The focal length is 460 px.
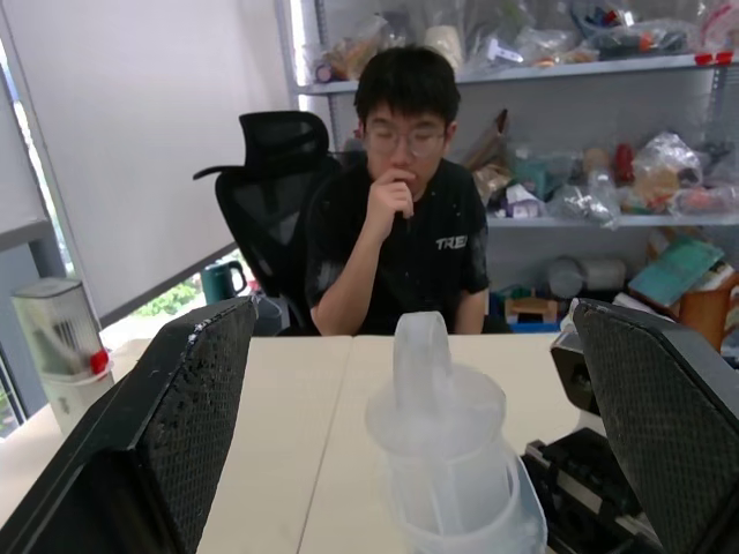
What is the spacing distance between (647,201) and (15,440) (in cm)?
158.8

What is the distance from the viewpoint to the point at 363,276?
86.4 cm

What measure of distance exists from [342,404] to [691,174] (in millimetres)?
1355

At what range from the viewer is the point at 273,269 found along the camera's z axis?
109.9cm

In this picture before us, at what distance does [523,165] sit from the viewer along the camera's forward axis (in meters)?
1.471

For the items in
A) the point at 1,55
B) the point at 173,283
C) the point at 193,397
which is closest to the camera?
the point at 193,397

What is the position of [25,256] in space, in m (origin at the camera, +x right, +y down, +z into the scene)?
(-0.686, -0.045, 0.896)

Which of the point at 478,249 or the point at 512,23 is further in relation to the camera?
the point at 512,23

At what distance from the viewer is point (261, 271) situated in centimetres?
110.1

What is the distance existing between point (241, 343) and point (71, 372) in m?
0.455

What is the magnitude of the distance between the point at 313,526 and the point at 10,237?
0.753 meters

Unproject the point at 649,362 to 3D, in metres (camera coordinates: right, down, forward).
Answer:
(0.047, 0.014, 0.075)

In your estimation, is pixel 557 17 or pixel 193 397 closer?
pixel 193 397

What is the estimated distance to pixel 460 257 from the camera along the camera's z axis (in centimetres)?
97.2

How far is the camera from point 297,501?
42.0 cm

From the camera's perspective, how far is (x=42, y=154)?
83.0cm

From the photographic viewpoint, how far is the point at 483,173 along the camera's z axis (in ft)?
4.874

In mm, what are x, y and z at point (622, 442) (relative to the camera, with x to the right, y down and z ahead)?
(48, 31, 85)

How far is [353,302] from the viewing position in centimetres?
88.6

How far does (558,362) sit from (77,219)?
98.3cm

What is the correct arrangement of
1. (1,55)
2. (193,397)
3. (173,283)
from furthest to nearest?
(173,283) → (1,55) → (193,397)

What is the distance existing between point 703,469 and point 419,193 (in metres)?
0.851
